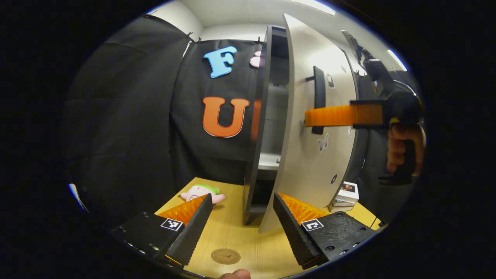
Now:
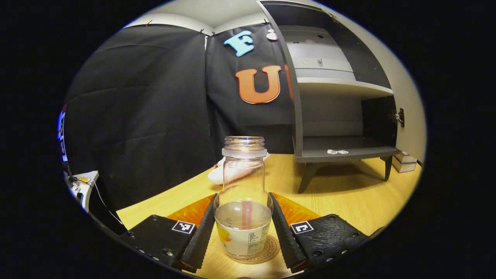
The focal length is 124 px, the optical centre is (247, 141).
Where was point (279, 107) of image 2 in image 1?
[237, 144]
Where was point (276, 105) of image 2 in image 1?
[235, 142]
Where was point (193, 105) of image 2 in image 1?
[156, 126]
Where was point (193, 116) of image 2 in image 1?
[154, 137]
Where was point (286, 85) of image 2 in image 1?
[249, 123]
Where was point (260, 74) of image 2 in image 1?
[227, 106]
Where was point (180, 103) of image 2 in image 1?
[143, 123]
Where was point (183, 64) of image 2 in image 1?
[154, 75]
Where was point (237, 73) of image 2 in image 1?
[205, 99]
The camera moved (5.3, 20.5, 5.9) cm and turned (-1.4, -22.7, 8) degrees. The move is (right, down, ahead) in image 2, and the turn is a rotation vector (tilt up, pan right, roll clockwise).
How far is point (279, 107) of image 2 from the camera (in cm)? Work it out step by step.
Same point in image 1: (237, 144)
Lens distortion: too large to triangulate
Depth ≈ 65.3 cm
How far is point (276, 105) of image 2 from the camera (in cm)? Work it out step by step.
Same point in image 1: (235, 142)
Lens distortion: too large to triangulate
Depth ≈ 65.7 cm
